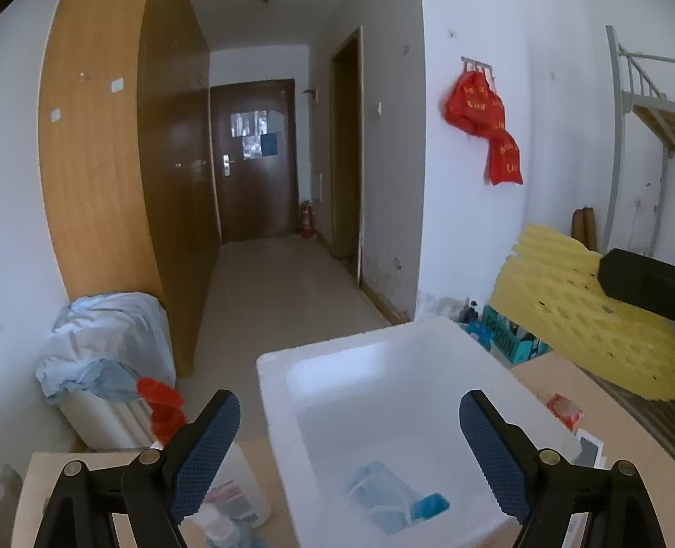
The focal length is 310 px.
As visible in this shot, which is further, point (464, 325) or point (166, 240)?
point (464, 325)

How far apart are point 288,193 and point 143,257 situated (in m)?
2.663

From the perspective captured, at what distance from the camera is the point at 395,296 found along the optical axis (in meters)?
1.838

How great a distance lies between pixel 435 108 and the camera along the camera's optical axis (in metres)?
1.210

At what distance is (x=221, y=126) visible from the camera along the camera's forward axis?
315.4 cm

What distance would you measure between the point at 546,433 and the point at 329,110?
9.589 ft

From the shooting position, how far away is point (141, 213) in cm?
113.5

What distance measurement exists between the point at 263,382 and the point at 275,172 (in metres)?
3.675

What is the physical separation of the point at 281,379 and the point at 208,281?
8.513ft

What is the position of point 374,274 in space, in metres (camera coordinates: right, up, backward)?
(0.255, -0.004, -2.118)

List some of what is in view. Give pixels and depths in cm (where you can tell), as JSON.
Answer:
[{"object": "small bottle", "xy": [219, 525], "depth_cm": 13.8}, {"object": "white foam box", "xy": [297, 354], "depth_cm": 22.9}, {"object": "red packet", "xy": [566, 408], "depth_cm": 29.0}, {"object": "light wooden table", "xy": [619, 435]}, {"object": "yellow foam net", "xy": [590, 319]}, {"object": "blue bag", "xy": [104, 340], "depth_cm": 90.4}]

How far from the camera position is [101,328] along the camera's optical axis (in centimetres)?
97.2

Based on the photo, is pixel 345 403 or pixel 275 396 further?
pixel 345 403

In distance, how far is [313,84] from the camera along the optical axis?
301.0cm

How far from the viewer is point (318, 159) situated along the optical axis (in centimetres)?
317.7

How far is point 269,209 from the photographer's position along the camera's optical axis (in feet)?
12.106

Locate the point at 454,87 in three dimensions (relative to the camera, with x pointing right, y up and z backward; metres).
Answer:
(0.537, 0.905, -1.182)

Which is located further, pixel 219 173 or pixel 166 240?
pixel 219 173
